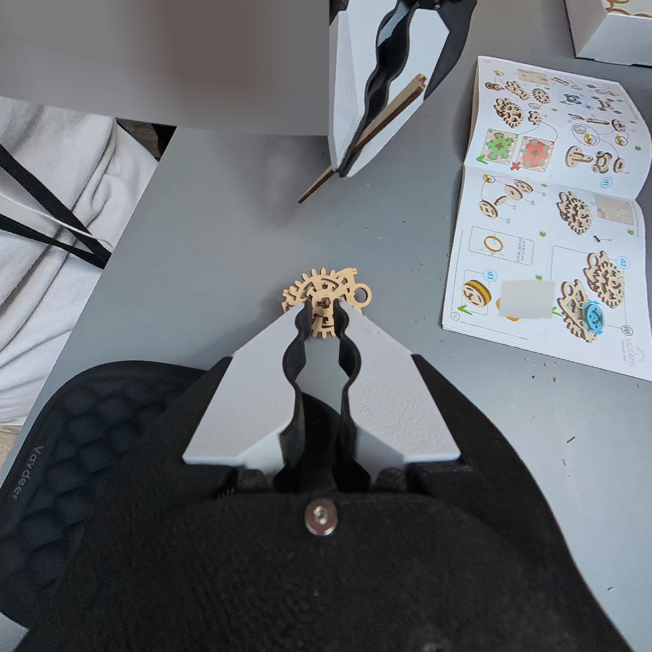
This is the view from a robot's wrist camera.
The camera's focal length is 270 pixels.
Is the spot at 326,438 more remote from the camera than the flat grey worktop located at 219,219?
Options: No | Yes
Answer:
No
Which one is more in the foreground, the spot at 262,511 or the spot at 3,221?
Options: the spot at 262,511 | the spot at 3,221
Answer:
the spot at 262,511
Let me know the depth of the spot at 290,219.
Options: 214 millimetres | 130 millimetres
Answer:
214 millimetres
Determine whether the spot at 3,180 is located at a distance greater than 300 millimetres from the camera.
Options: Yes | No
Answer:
No
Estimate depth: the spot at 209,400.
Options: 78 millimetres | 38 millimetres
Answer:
78 millimetres
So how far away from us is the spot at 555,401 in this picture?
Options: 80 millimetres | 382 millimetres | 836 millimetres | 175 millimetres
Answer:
175 millimetres
